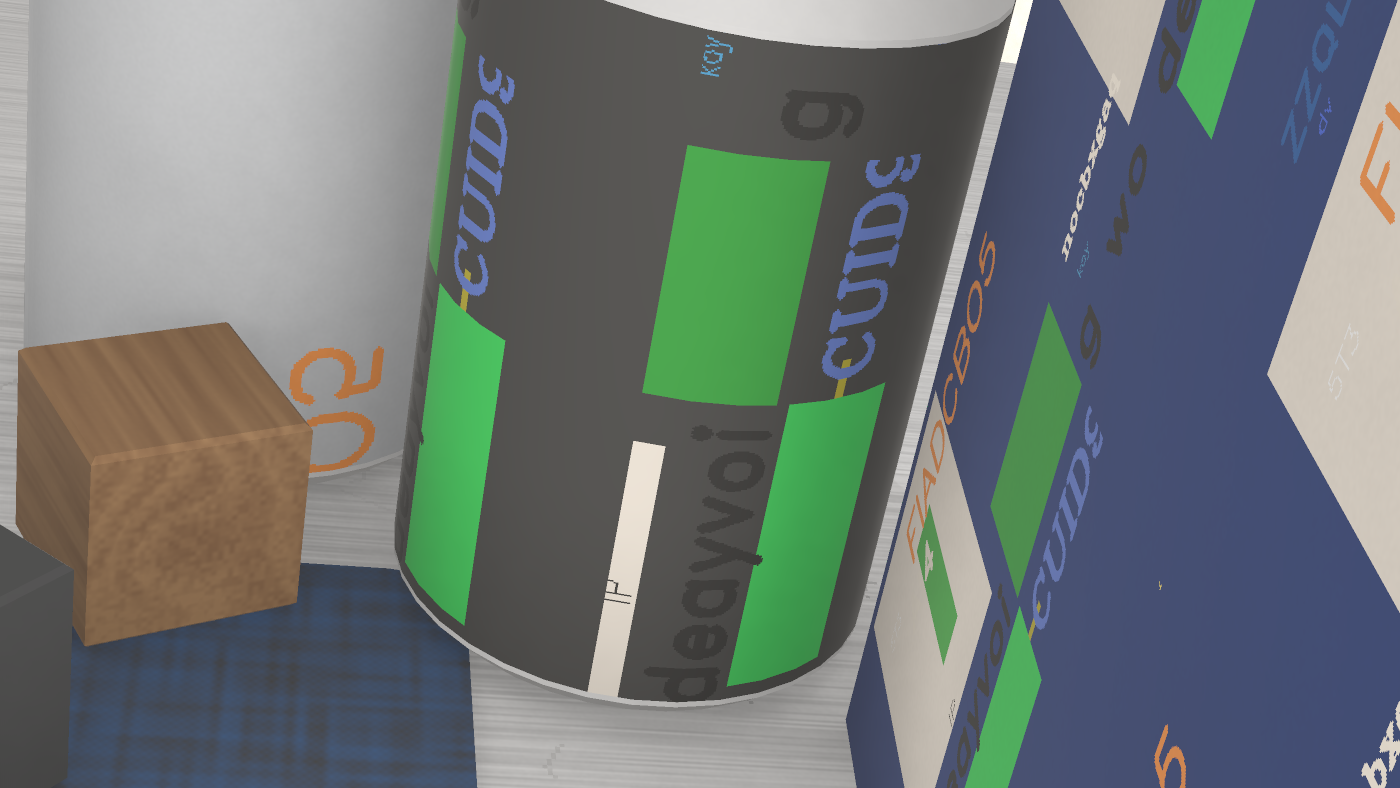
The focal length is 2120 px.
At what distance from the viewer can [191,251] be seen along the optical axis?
12.46 inches

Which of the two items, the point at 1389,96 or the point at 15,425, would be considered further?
the point at 15,425

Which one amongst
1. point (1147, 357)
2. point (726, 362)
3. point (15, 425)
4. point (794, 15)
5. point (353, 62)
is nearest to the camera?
point (1147, 357)

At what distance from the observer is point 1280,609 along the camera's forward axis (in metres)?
0.163

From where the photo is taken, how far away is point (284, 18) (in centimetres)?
29.9

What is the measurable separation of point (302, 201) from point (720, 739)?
3.95 inches

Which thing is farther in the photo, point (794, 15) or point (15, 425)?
point (15, 425)

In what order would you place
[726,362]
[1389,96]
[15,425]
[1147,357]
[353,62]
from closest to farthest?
[1389,96]
[1147,357]
[726,362]
[353,62]
[15,425]

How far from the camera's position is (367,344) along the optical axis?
333mm

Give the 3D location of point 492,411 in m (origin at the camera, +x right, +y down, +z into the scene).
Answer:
(-0.028, 0.002, 0.288)

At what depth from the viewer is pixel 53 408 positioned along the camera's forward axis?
293 mm

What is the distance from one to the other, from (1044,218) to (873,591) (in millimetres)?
118

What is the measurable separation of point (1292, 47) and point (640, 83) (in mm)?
100

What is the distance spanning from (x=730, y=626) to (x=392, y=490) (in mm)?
77

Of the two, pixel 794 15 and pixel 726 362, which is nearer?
pixel 794 15

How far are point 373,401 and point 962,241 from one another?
0.586 ft

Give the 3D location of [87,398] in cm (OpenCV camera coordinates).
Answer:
(-8.5, 0.1, 29.5)

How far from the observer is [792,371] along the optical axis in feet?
0.912

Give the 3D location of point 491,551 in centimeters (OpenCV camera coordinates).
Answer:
(-2.9, 2.2, 29.7)

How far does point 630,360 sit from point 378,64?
0.066m

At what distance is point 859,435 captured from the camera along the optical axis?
0.292 m

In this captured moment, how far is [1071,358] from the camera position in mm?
225

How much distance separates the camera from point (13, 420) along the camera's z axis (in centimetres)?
34.7
